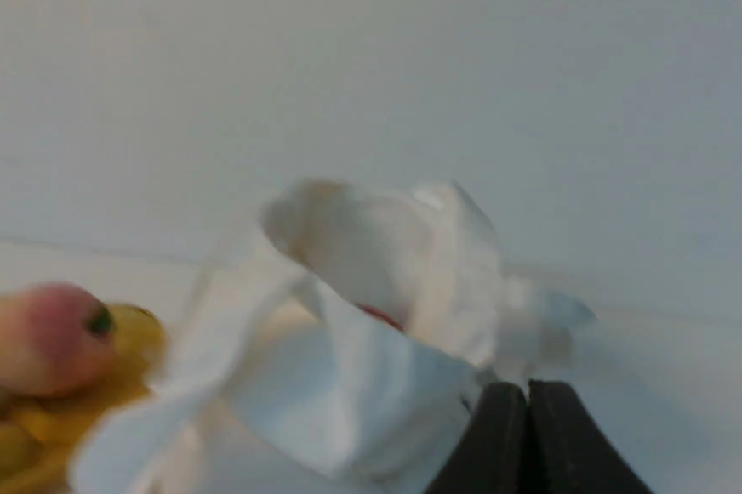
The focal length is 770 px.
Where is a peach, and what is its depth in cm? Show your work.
Location: (42, 352)
Edge pixels: (41, 285), (41, 395)
Span in the image = 395 - 285 = 110 px
True span ≈ 6.1 cm
Depth = focal length · true span / span in the image = 770 · 6.1 / 110 = 42.7 cm
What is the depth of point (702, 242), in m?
0.58
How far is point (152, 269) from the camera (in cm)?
65.5
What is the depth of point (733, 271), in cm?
58.6
